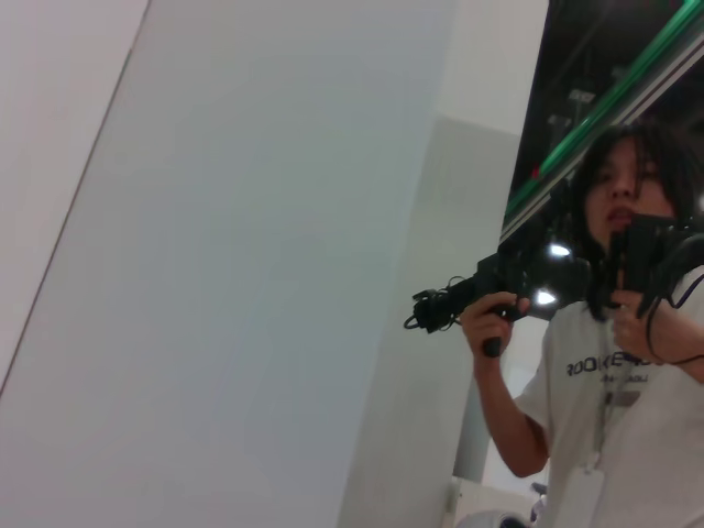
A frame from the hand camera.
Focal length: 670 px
> The person at pixel (616, 363) to the spot at pixel (586, 80), how far? (in cm)
They're about 369 centimetres apart.
> The spot at pixel (384, 172) to the spot at pixel (583, 504), how far? (in cm)
They're about 60 centimetres apart.
> The spot at pixel (426, 498) to the spot at pixel (587, 491), how far? (in cm)
They're about 78 centimetres apart.
> The spot at pixel (657, 404) to the spot at pixel (212, 210), how far? (in cm)
They're about 71 centimetres apart.
> Is it the person at pixel (616, 363) or the spot at pixel (212, 210) that's closer to the camera?
Looks like the spot at pixel (212, 210).
